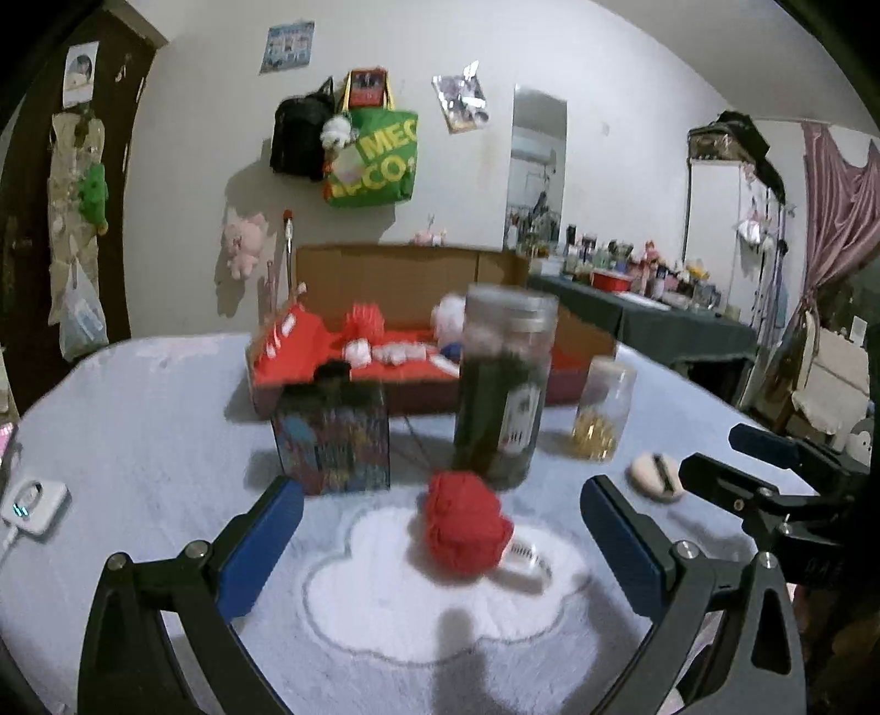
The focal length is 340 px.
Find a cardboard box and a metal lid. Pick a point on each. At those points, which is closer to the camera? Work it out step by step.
Cardboard box: at (405, 279), depth: about 49.4 cm
Metal lid: at (511, 308), depth: about 17.3 cm
Comparison: 17.3 < 49.4
Answer: metal lid
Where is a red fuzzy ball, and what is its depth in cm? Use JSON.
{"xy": [468, 534], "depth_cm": 15.0}
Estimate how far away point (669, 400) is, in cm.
36.7
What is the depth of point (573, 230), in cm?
141.3
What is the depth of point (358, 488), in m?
0.20
